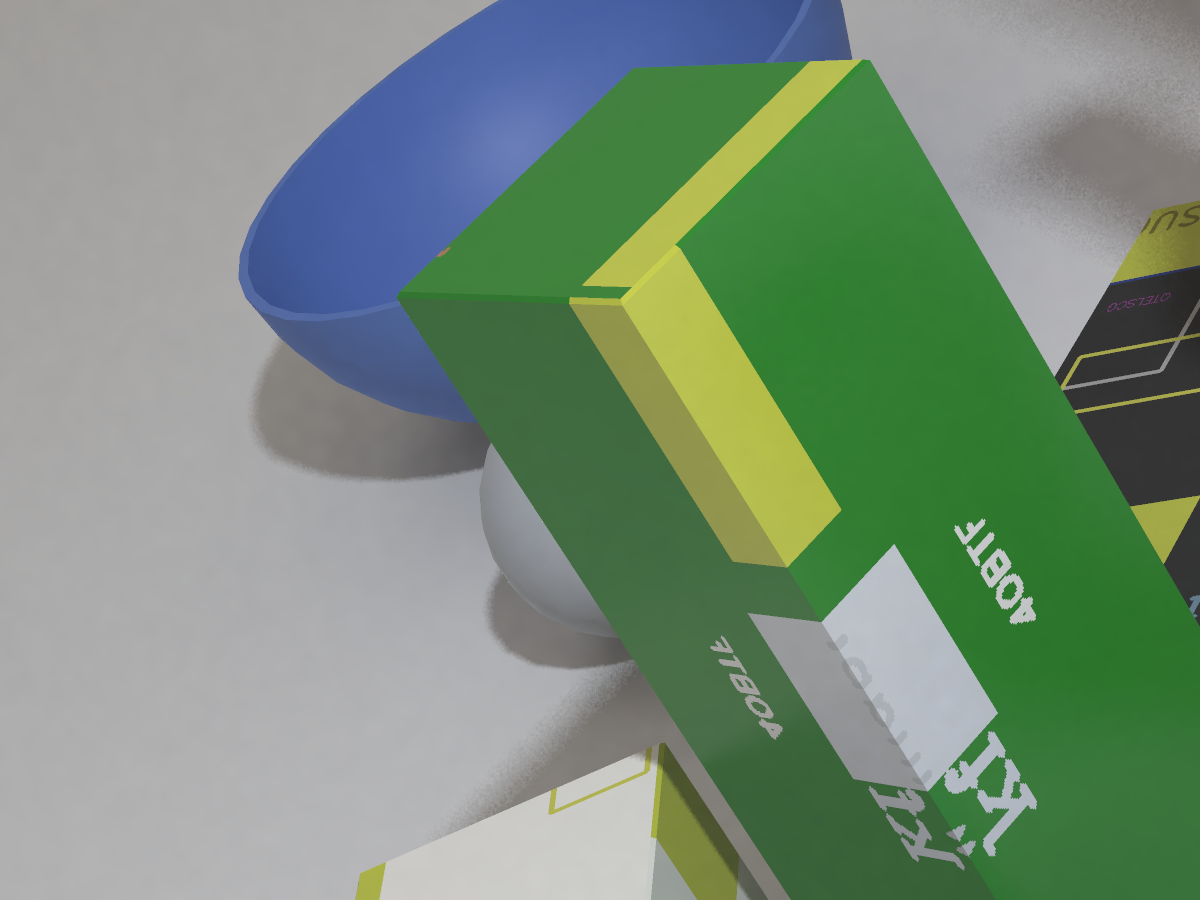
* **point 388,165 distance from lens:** 1.25 meters.
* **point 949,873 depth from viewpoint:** 0.79 meters.
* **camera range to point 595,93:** 1.26 meters.
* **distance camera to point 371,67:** 1.49 meters.
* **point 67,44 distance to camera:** 1.70 meters.
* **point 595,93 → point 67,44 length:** 0.48 meters.
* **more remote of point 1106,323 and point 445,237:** Point 445,237.
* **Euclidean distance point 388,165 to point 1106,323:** 0.29 meters.
